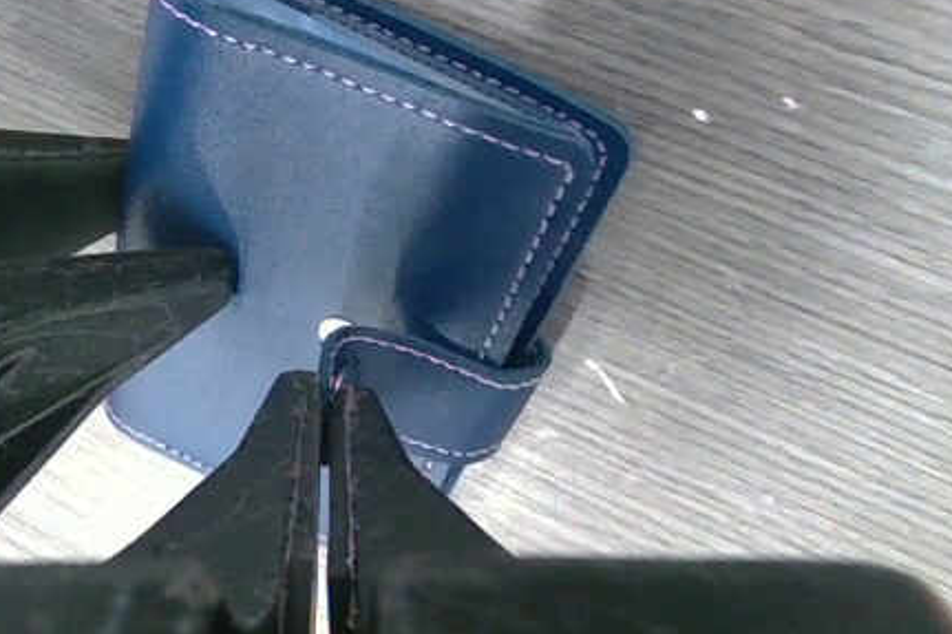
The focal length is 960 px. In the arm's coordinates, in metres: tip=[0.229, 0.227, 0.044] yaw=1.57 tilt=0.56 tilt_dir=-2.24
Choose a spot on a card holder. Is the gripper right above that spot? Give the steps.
Card holder: pixel (398, 175)
Where the gripper would land: (364, 352)
Offset right in the image ~ 0.003 m
Offset up in the image ~ 0.032 m
Image right, in the arm's axes = (cos(yaw), sin(yaw)) = (cos(1.57), sin(1.57)) = (0.001, 1.000)
Image up, in the arm's axes = (-sin(yaw), cos(yaw)) = (-1.000, 0.001)
Move = offset right * image right + offset up * image up = 0.003 * (0.001, 1.000) + 0.032 * (-1.000, 0.001) = (-0.032, 0.003) m
Target = tip + move = (0.229, 0.227) + (-0.032, 0.003) = (0.197, 0.230) m
Distance to move = sqrt((-0.032)**2 + 0.003**2) = 0.032 m
Lined up (within 0.02 m)? 0.032 >= 0.02, so no
